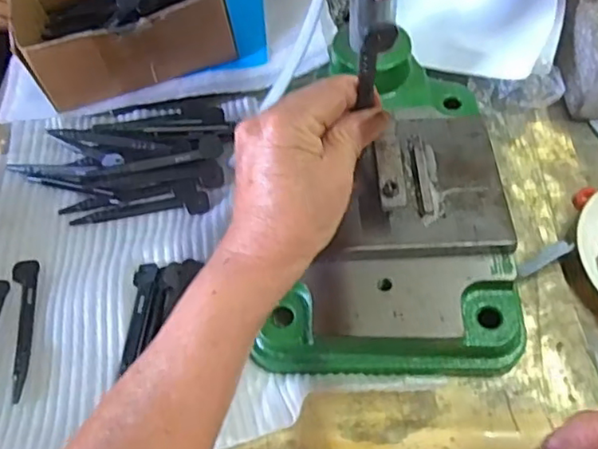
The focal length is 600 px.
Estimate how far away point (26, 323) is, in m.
0.383
